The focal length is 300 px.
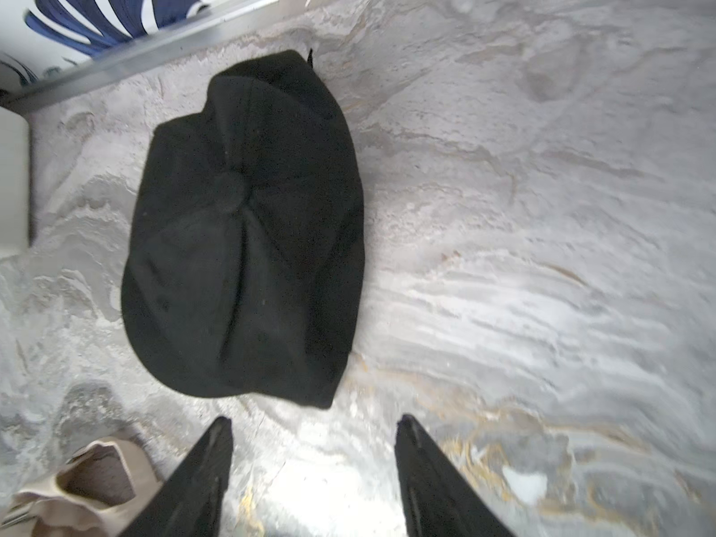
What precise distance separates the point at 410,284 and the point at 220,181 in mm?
132

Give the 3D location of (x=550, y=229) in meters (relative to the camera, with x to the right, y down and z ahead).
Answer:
(0.109, -0.021, 0.190)

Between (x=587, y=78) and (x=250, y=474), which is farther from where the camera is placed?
(x=250, y=474)

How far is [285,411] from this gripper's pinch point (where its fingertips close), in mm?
146

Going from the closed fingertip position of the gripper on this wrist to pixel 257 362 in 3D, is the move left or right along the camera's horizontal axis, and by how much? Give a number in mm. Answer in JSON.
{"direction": "left", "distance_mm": 44}

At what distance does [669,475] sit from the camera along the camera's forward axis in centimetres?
17.5

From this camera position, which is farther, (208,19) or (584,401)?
(208,19)

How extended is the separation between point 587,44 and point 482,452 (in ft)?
0.751

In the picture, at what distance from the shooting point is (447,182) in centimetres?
20.4

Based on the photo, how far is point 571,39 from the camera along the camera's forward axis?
192 millimetres

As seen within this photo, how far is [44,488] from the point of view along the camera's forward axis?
0.753 ft

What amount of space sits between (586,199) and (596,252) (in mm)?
28

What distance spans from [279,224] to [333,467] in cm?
17.0

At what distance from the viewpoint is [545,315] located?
0.189 m

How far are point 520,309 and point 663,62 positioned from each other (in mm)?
141

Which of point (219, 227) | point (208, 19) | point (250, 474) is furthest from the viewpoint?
point (208, 19)

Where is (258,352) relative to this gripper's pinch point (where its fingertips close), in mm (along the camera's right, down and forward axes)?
(-42, -6, 64)

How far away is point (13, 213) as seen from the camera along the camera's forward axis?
0.297 metres

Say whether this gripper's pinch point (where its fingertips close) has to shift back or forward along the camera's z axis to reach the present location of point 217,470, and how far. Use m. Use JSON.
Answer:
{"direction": "back", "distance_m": 0.017}

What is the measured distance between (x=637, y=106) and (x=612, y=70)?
23 millimetres

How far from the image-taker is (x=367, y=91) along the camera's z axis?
0.219 metres

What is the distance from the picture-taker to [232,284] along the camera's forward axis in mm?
138

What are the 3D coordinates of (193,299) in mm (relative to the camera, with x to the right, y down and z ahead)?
(-85, 15, 145)

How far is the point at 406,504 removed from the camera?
92 millimetres

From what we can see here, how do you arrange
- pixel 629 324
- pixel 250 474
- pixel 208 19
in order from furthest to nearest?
pixel 208 19, pixel 250 474, pixel 629 324

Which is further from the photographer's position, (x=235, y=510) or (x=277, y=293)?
(x=235, y=510)

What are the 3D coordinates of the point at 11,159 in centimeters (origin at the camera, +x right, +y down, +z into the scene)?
(-40.9, -12.0, 29.7)
